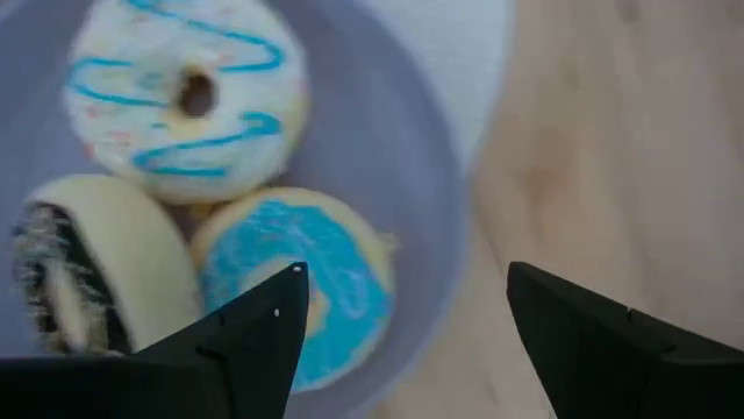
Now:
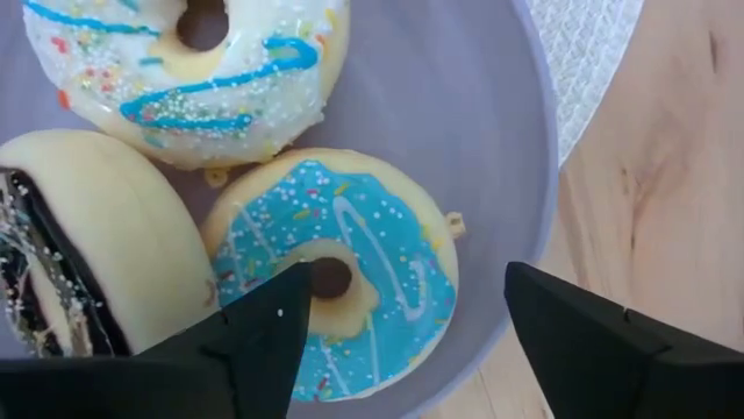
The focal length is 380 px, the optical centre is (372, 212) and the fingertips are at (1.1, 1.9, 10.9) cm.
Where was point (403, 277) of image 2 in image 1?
[345, 285]
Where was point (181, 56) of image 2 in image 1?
[181, 121]
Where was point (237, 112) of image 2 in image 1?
[219, 164]
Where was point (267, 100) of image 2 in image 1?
[243, 156]
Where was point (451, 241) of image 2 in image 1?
[385, 256]
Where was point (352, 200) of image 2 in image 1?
[304, 227]
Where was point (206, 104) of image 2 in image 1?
[197, 157]
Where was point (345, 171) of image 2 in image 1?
[298, 205]
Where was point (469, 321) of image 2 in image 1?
[407, 319]
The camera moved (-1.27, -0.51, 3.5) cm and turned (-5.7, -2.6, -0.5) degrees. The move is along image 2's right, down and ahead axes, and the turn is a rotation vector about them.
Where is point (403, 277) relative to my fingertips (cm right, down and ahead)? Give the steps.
Match in image 1: (345, 285)
Lens distortion: small
With the camera's turn undone = (345, 285) rotated by (5.7, 2.6, 0.5) degrees = (362, 246)
Parallax in x = 362 - 403 = -41 px
Pixels from centre = 362 - 372 = -10 px
Depth = (focal length · move right - pixels from centre · move ahead) / parallax = (380 · (-1.27) - (-10) · 3.5) / (-41) = (-482.6 - (-35)) / (-41) = -447.6 / (-41) = 10.9 cm
Right of the camera = (x - centre x) · depth / focal length = (403 - 372) · 10.9 / 380 = 0.9 cm
Down from the camera = (y - centre y) · depth / focal length = (277 - 212) · 10.9 / 380 = 1.9 cm
From the fingertips = (right, down, depth) - fingertips = (0.9, 1.9, 10.9) - (1.1, 1.9, 10.9) = (-0.2, 0.0, 0.0) cm
Would closing now pinch that exact spot? yes
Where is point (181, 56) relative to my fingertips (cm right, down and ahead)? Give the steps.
Match in image 1: (181, 121)
Lens distortion: small
With the camera's turn undone = (181, 121) rotated by (5.7, 2.6, 0.5) degrees = (198, 81)
Parallax in y = 81 - 56 = 25 px
Pixels from centre = 81 - 212 = -131 px
Depth = (focal length · move down - pixels from centre · move ahead) / parallax = (380 · (-0.51) - (-131) · 3.5) / 25 = (-193.8 - (-458.5)) / 25 = 264.7 / 25 = 10.6 cm
Right of the camera = (x - centre x) · depth / focal length = (181 - 372) · 10.6 / 380 = -5.3 cm
Down from the camera = (y - centre y) · depth / focal length = (56 - 212) · 10.6 / 380 = -4.4 cm
From the fingertips = (right, down, depth) - fingertips = (-5.3, -4.4, 10.6) - (1.1, 1.9, 10.9) = (-6.4, -6.3, -0.3) cm
Would closing now pinch that exact spot? no
